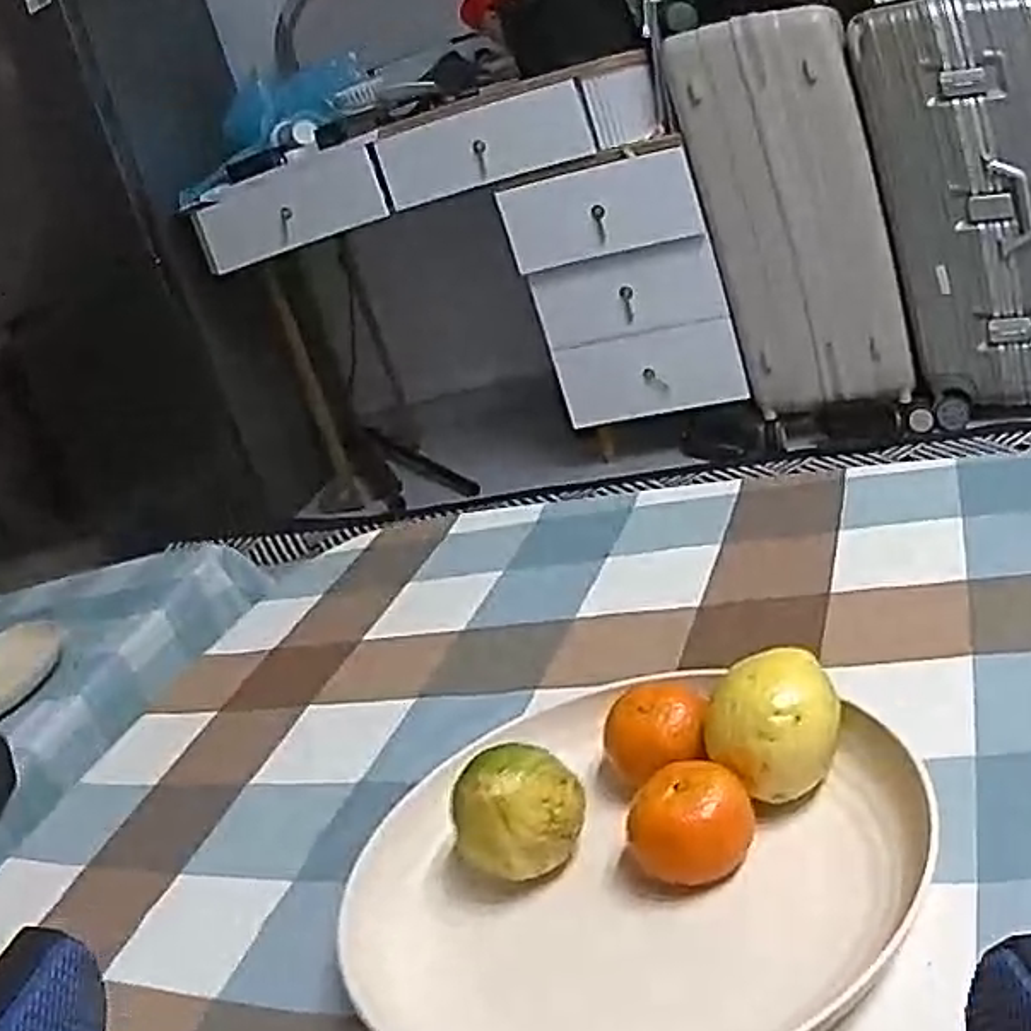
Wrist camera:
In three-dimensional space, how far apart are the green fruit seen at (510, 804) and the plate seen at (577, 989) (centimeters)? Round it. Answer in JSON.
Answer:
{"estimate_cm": 6}
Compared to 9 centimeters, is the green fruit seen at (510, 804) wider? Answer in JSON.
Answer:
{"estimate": false}
